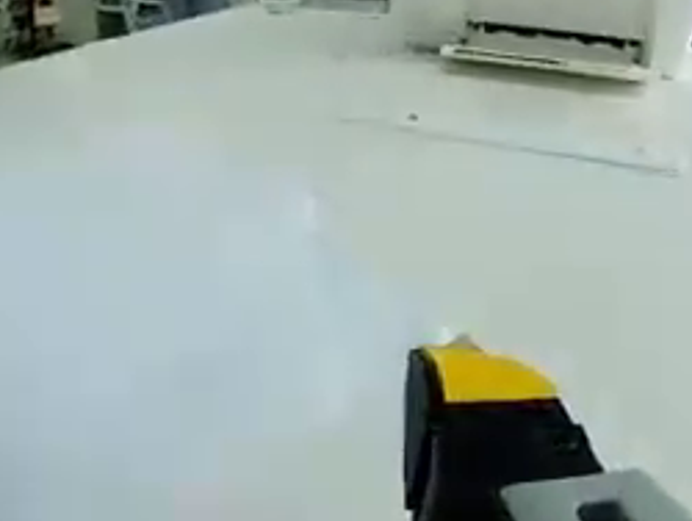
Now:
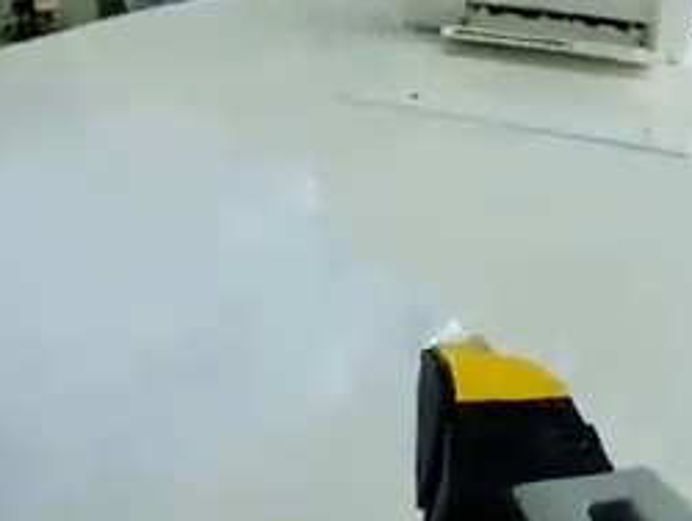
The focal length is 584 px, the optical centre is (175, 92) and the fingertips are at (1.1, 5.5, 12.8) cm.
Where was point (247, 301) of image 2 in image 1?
[249, 316]
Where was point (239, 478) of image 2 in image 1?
[241, 483]
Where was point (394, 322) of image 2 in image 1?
[390, 335]
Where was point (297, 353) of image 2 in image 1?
[297, 365]
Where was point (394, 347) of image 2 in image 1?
[389, 358]
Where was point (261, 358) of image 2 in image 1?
[263, 371]
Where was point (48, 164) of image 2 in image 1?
[58, 183]
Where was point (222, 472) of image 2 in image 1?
[225, 478]
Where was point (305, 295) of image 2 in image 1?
[305, 310]
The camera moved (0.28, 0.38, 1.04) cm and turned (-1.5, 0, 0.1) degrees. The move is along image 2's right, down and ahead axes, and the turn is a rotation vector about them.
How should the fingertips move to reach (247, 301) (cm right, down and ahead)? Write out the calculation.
In image 1: (249, 316)
Lens distortion: small
With the camera's turn undone = (249, 316) rotated by (1.5, 0, -0.1) degrees = (249, 299)
Parallax in x = 249 - 247 = 2 px, too small to triangulate
Depth by eye ~ 21.9 cm
Right of the camera ~ 2.8 cm
Down from the camera ~ 8.2 cm
From the fingertips = (right, down, depth) - fingertips = (2.8, 8.2, 21.9) - (1.1, 5.5, 12.8) = (1.7, 2.7, 9.1) cm
Between the fingers? no
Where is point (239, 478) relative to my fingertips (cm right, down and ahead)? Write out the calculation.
In image 1: (241, 483)
Lens distortion: too large to triangulate
Depth by eye ~ 13.7 cm
Right of the camera ~ 1.8 cm
Down from the camera ~ 10.8 cm
From the fingertips = (right, down, depth) - fingertips = (1.8, 10.8, 13.7) - (1.1, 5.5, 12.8) = (0.7, 5.3, 0.9) cm
Between the fingers? no
